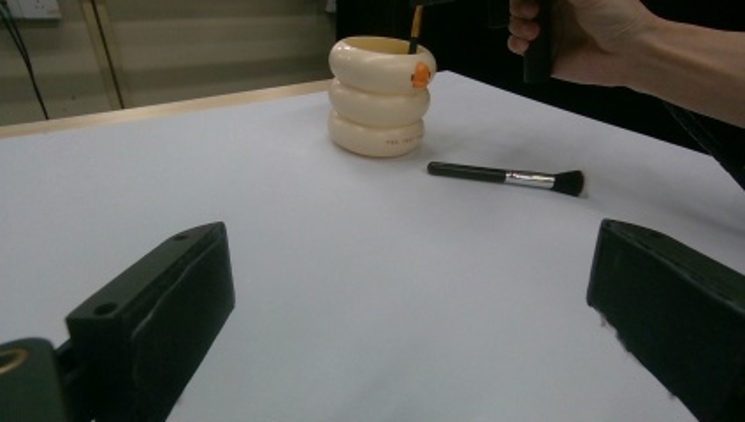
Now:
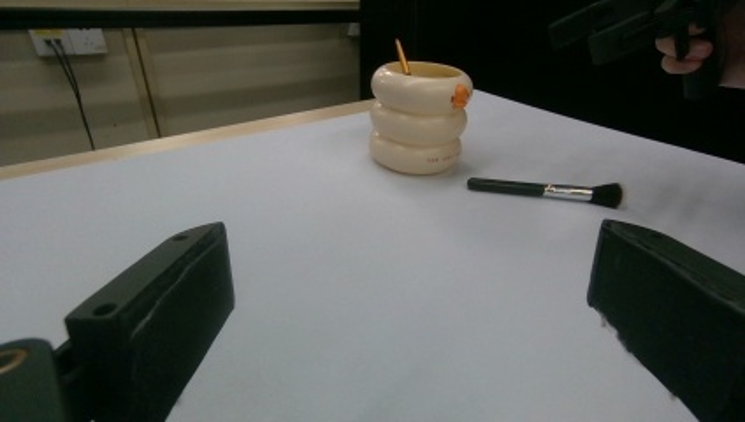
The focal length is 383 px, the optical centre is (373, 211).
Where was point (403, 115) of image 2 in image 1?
[362, 93]
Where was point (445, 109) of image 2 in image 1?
[405, 88]
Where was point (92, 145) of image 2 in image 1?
[46, 116]
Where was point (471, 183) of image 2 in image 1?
[432, 168]
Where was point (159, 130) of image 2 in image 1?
[122, 104]
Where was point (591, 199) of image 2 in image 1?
[552, 186]
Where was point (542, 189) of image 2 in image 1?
[503, 175]
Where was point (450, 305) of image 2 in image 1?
[396, 294]
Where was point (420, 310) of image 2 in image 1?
[363, 300]
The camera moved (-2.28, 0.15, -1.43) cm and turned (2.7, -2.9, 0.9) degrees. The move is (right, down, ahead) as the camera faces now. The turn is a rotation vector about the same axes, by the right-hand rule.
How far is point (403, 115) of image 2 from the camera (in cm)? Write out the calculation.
Same point in image 1: (362, 93)
Lens distortion: small
Without the rotation = (362, 93) rotated by (-2.7, 2.9, -0.9) degrees = (380, 113)
Shift in x = 380 − 403 = -23 px
Pixels from centre = 380 − 373 = 7 px
Depth = (focal length × move right − pixels from centre × move ahead) ÷ shift = (383 × (-2.28) − 7 × (-1.43)) ÷ (-23) = (-873.24 − (-10.01)) ÷ (-23) = -863.23 ÷ (-23) = 37.5 cm
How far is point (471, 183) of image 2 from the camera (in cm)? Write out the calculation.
Same point in image 1: (432, 168)
Lens distortion: small
Without the rotation = (432, 168) rotated by (-2.7, 2.9, -0.9) degrees = (451, 185)
Shift in x = 451 − 471 = -20 px
Pixels from centre = 451 − 373 = 78 px
Depth = (focal length × move right − pixels from centre × move ahead) ÷ shift = (383 × (-2.28) − 78 × (-1.43)) ÷ (-20) = (-873.24 − (-111.54)) ÷ (-20) = -761.7 ÷ (-20) = 38.1 cm
